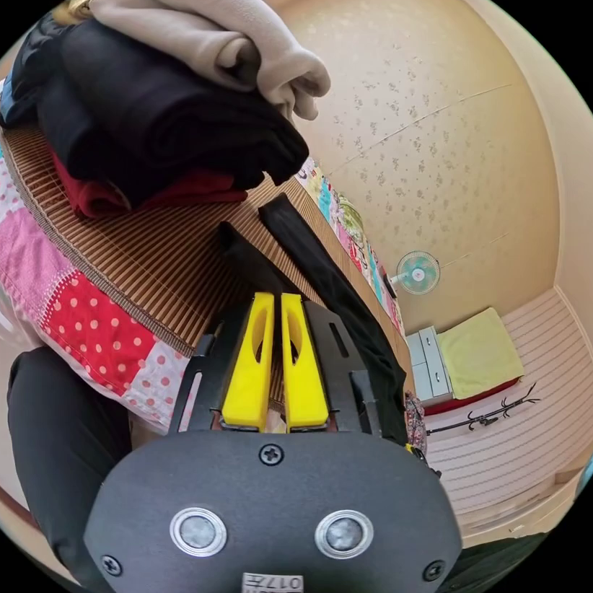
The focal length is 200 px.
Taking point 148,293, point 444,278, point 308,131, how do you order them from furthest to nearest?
point 444,278 → point 308,131 → point 148,293

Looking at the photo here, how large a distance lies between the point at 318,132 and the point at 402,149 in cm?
76.7

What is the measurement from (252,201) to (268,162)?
0.688ft

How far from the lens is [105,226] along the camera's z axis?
0.623ft

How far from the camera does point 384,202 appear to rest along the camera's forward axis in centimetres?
175.3

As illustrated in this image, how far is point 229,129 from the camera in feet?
0.48

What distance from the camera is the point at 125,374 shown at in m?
0.17

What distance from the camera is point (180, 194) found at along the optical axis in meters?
0.28

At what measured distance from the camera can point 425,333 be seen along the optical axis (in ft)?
8.57

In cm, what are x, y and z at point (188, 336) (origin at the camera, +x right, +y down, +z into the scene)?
(-13.8, 5.2, 23.6)

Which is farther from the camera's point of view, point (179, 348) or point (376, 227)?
point (376, 227)

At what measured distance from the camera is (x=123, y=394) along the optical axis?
0.17m

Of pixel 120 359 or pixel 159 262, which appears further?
pixel 159 262

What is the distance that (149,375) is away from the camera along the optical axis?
18.4cm

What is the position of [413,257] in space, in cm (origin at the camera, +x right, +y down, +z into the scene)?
(115.1, -37.8, 179.7)

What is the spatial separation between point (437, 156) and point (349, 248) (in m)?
1.35

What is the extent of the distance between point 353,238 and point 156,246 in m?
1.46

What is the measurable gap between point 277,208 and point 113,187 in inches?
19.19

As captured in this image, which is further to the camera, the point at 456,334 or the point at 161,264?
the point at 456,334

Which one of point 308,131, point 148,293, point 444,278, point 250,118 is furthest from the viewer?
point 444,278

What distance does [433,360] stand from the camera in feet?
7.51

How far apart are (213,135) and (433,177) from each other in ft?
7.09

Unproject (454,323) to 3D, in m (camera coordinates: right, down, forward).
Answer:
(2.430, 0.409, 2.578)
